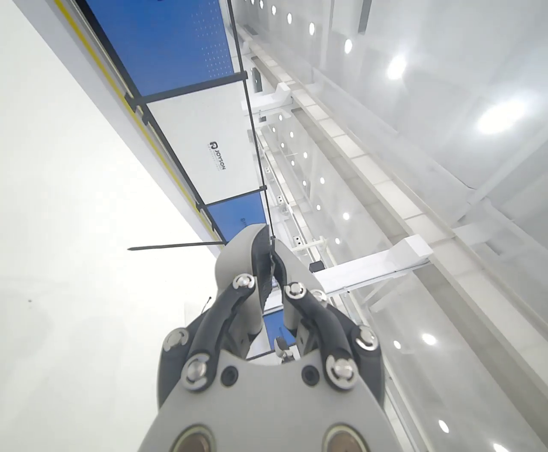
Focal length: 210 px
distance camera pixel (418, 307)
3.33 m.
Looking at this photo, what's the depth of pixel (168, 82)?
1.71 m.
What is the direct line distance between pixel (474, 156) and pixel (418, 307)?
2.45 m.
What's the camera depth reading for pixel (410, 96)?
2.72 m.
